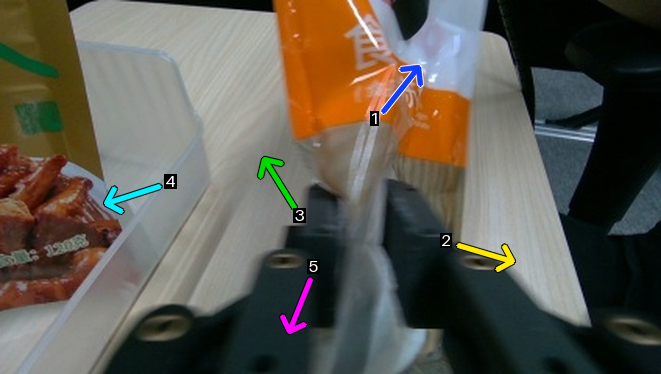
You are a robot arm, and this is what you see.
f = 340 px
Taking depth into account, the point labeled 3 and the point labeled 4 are 13 cm apart.
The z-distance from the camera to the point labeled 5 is 5 cm.
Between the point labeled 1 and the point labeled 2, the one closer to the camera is the point labeled 1.
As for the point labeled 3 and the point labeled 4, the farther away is the point labeled 3.
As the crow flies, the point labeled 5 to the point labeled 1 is 10 cm.
